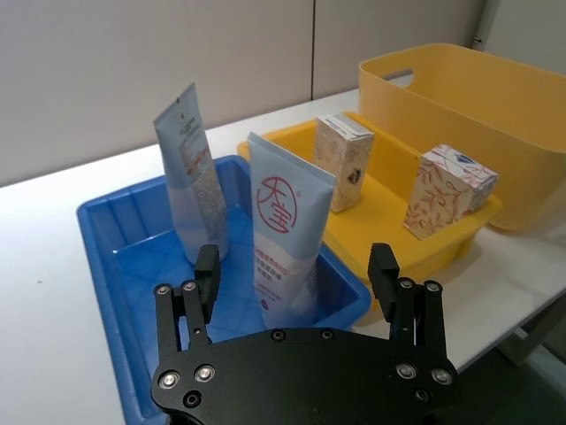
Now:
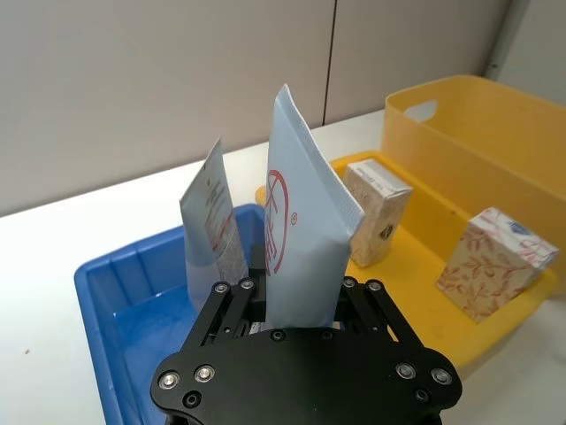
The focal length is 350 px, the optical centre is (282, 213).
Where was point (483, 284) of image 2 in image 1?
[438, 214]
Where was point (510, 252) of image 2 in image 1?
[455, 178]
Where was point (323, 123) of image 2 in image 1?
[311, 98]
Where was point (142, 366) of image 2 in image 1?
[137, 291]
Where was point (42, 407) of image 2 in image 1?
[53, 322]
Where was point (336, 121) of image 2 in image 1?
[324, 96]
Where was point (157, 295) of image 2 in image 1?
[151, 237]
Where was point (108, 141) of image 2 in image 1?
[110, 111]
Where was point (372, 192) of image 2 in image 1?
[338, 138]
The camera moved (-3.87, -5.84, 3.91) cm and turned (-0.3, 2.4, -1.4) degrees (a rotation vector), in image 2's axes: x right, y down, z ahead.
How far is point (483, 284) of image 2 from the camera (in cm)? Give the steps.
Same point in image 1: (438, 214)
Lens distortion: small
With the camera's turn undone = (438, 214) rotated by (0.3, -2.4, 1.4) degrees = (421, 216)
Shift in y = 216 - 284 = -68 px
Pixels from centre = 216 - 213 = 3 px
Depth = (focal length * move down - pixels from centre * move ahead) / shift = (350 * (-5.84) - 3 * 3.91) / (-68) = (-2044 - 11.73) / (-68) = -2055.73 / (-68) = 30.2 cm
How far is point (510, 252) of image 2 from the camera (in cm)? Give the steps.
Same point in image 1: (455, 178)
Lens distortion: small
With the camera's turn undone = (455, 178) rotated by (0.3, -2.4, 1.4) degrees = (438, 181)
Shift in x = 438 - 510 = -72 px
Pixels from centre = 438 - 282 = 156 px
Depth = (focal length * move right - pixels from centre * move ahead) / shift = (350 * (-3.87) - 156 * 3.91) / (-72) = (-1354.5 - 609.96) / (-72) = -1964.46 / (-72) = 27.3 cm
